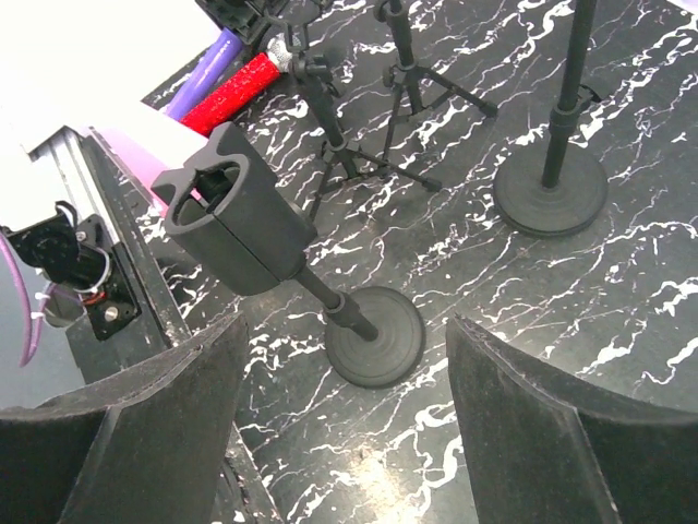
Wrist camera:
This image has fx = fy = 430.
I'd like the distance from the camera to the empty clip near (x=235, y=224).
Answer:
15.2 cm
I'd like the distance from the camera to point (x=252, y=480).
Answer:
45.7 cm
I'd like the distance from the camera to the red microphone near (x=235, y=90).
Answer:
60.3 cm
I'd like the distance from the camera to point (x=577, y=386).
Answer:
8.4 cm
